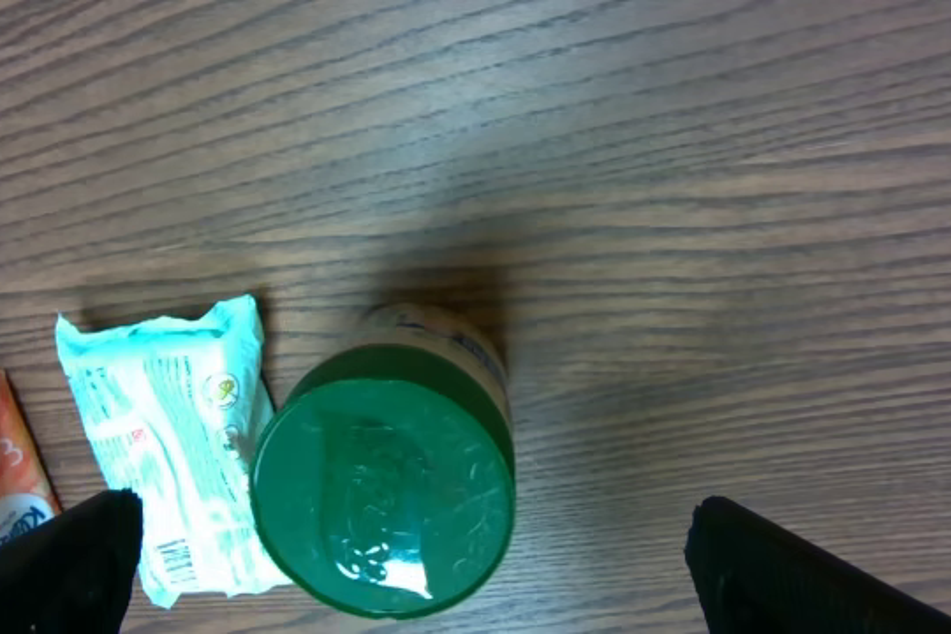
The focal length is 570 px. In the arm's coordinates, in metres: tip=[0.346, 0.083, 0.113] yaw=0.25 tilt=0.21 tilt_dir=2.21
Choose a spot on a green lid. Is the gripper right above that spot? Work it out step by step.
Green lid: pixel (383, 481)
Spot straight below the gripper: (432, 434)
Offset right in the picture ≈ -0.011 m
Offset up in the picture ≈ -0.012 m
Picture right, in the arm's axes = (cos(yaw), sin(yaw)) = (cos(0.25), sin(0.25)) = (0.969, 0.247)
Picture up, in the arm's axes = (-sin(yaw), cos(yaw)) = (-0.247, 0.969)
Move = offset right × picture right + offset up × picture up = -0.011 × (0.969, 0.247) + (-0.012) × (-0.247, 0.969) = (-0.008, -0.014) m
Target = tip + move = (0.346, 0.083) + (-0.008, -0.014) = (0.338, 0.069) m
Length of the move = √((-0.008)² + (-0.014)²) = 0.016 m
Lined up (within 0.02 m)? 0.016 < 0.02, so yes
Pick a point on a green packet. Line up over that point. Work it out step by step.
Green packet: pixel (164, 372)
Spot straight below the gripper: (432, 434)
Offset right in the picture ≈ -0.096 m
Offset up in the picture ≈ -0.009 m, after correcting for the viewing angle (in raw pixels, the point is above the landing spot)
Picture right, in the arm's axes = (cos(yaw), sin(yaw)) = (cos(0.25), sin(0.25)) = (0.969, 0.247)
Picture up, in the arm's axes = (-sin(yaw), cos(yaw)) = (-0.247, 0.969)
Move = offset right × picture right + offset up × picture up = -0.096 × (0.969, 0.247) + (-0.009) × (-0.247, 0.969) = (-0.091, -0.032) m
Target = tip + move = (0.346, 0.083) + (-0.091, -0.032) = (0.255, 0.051) m
Length of the move = √((-0.091)² + (-0.032)²) = 0.096 m
Lined up before moving (within 0.02 m)? 0.096 ≥ 0.02, so no
